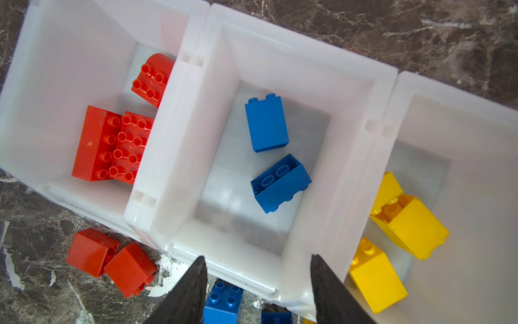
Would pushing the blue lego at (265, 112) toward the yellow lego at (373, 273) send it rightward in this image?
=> yes
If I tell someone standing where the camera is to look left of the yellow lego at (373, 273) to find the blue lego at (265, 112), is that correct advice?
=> yes
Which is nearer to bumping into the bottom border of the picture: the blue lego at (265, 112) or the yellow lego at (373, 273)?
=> the yellow lego
